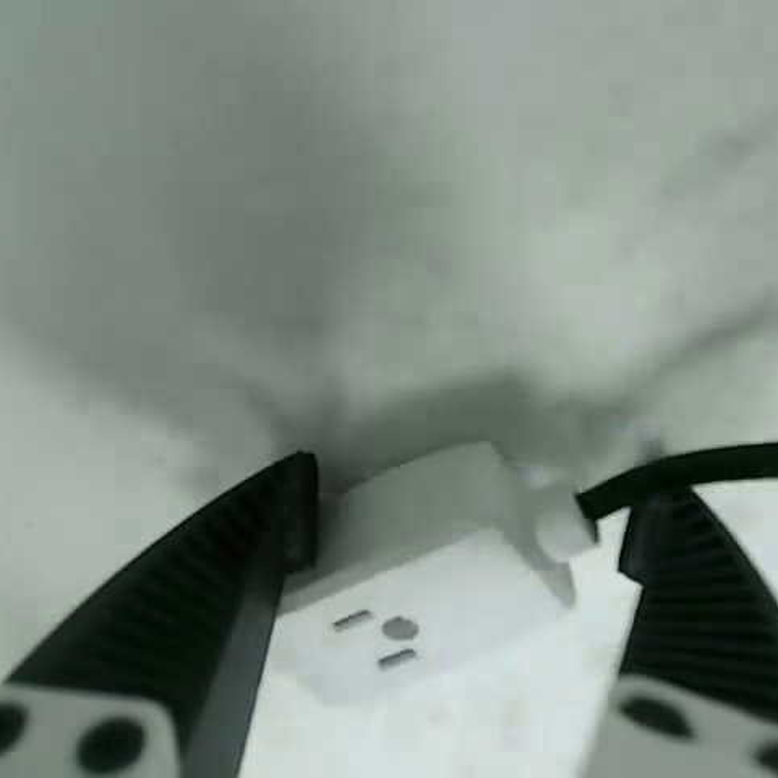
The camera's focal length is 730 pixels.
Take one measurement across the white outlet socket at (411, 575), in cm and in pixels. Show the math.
Actual size ≈ 3.8 cm
Edges: (376, 477), (446, 670)
Size in pixels = sqrt((446 - 376)^2 + (670 - 477)^2) = 205 px
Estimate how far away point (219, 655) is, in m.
0.09
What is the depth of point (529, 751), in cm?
17.6
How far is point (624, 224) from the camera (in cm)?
10.1
